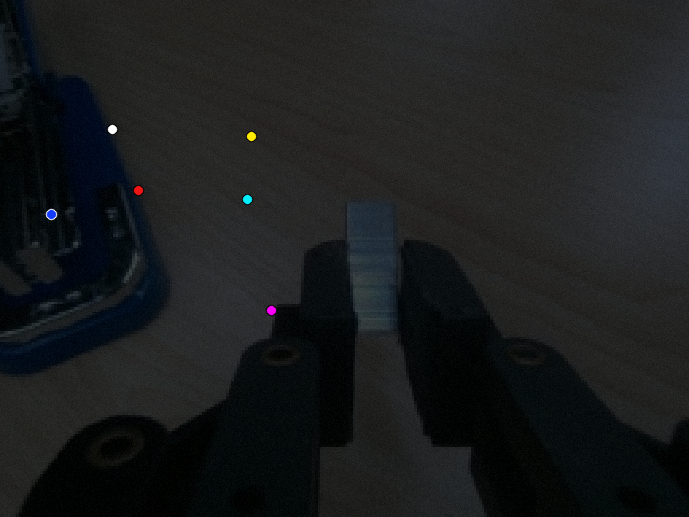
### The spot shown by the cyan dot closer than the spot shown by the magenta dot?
no

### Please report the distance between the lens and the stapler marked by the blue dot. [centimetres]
roughly 14.2 cm

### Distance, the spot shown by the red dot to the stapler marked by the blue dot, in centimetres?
roughly 4.5 cm

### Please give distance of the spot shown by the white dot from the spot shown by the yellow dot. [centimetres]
roughly 6.3 cm

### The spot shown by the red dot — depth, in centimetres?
roughly 18.5 cm

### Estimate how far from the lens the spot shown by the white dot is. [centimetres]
roughly 20.6 cm

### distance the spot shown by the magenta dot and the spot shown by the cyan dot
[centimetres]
roughly 5.0 cm

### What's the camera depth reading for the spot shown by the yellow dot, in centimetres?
roughly 20.2 cm

